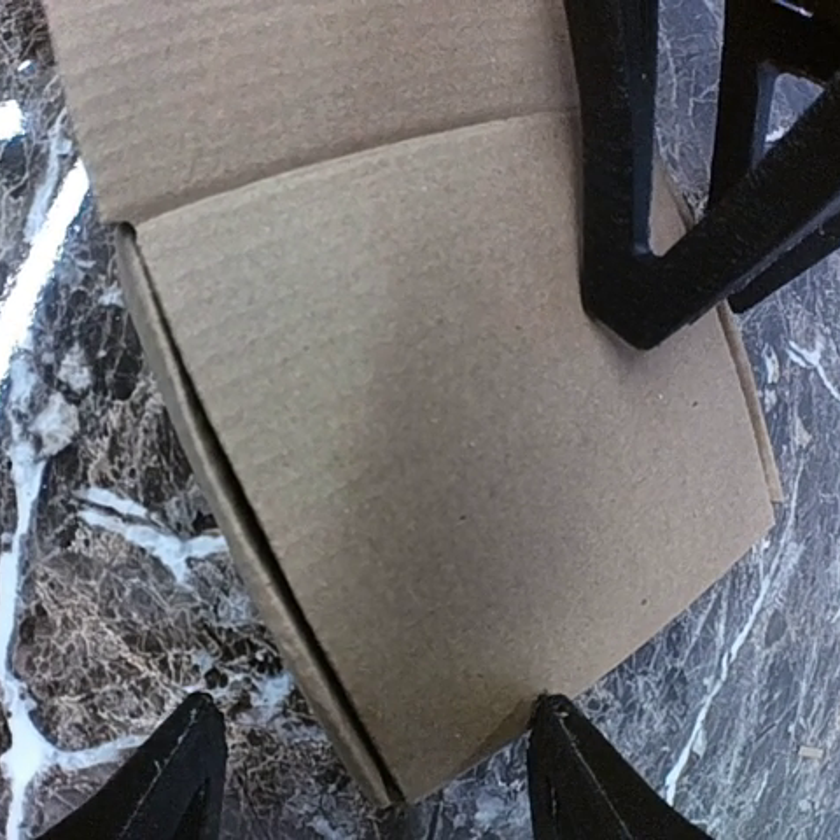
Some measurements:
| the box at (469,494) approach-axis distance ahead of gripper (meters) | 0.013 |
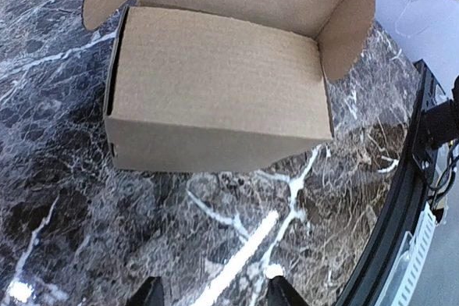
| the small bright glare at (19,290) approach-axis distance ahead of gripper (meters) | 0.020 |
